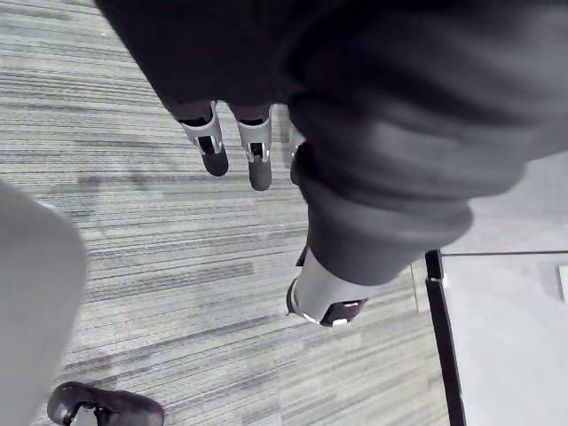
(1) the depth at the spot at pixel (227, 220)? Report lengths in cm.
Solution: 61.8 centimetres.
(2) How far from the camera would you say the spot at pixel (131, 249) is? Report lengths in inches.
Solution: 21.0 inches, roughly.
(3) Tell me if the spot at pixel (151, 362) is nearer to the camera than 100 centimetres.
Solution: Yes
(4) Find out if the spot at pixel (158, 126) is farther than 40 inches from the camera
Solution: No
